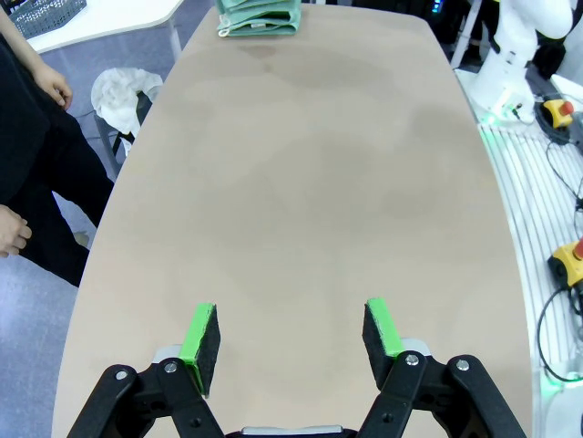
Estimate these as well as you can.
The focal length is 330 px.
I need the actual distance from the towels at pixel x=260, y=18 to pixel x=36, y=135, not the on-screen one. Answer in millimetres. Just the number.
558
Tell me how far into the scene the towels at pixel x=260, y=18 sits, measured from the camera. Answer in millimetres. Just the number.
645
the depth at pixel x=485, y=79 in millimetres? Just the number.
704
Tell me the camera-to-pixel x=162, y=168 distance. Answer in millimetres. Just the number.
469
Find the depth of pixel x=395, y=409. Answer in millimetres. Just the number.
74
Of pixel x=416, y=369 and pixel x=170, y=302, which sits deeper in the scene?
pixel x=170, y=302
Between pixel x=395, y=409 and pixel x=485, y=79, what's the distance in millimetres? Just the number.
902
